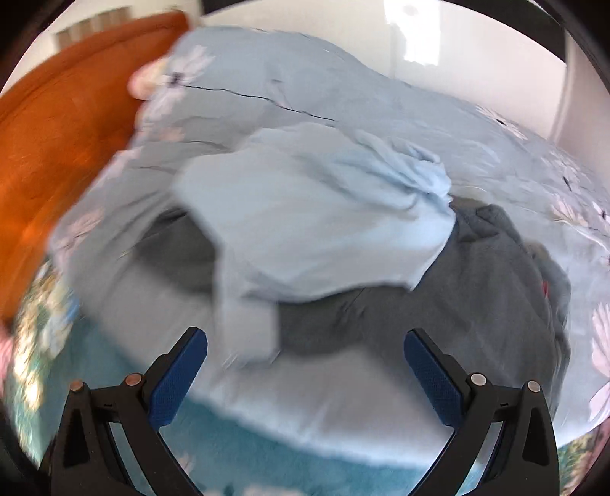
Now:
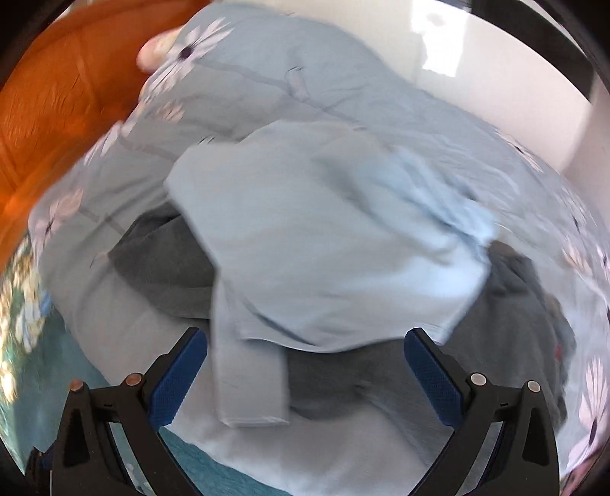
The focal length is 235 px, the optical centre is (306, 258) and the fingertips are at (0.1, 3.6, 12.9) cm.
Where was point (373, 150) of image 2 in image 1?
[342, 139]
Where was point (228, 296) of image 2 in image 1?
[229, 264]
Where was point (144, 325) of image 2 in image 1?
[163, 303]
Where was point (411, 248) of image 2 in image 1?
[379, 211]
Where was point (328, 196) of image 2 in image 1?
[305, 181]
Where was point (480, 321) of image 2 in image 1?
[453, 265]
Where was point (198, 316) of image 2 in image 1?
[207, 285]
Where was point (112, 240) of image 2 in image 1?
[130, 242]
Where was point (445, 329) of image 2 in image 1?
[417, 274]
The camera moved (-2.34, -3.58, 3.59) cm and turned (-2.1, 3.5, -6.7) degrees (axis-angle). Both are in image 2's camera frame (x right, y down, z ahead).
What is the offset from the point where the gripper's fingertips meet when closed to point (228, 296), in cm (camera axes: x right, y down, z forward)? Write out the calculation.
In image 1: (229, 264)
Lens distortion: small
Corrected for the turn = (229, 264) rotated by (2.1, -3.5, 6.7) degrees = (213, 245)
Disparity in y = 245 − 296 = -51 px
Pixels from centre = 245 − 258 = -13 px
Depth = (focal length × move down − pixels from centre × move ahead) / disparity = (235 × (-3.58) − (-13) × 3.59) / (-51) = (-841.3 − (-46.67)) / (-51) = -794.63 / (-51) = 15.6 cm
Right of the camera ≈ -5.5 cm
Down from the camera ≈ 2.6 cm
From the fingertips = (right, down, depth) − fingertips = (-5.5, 2.6, 15.6) − (0.1, 3.6, 12.9) = (-5.6, -1.0, 2.7) cm
Between the fingers? no
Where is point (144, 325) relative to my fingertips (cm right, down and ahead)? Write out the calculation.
In image 1: (163, 303)
Lens distortion: too large to triangulate
Depth by eye ≈ 14.7 cm
Right of the camera ≈ -12.7 cm
Down from the camera ≈ 5.3 cm
From the fingertips = (right, down, depth) − fingertips = (-12.7, 5.3, 14.7) − (0.1, 3.6, 12.9) = (-12.8, 1.7, 1.8) cm
Between the fingers? no
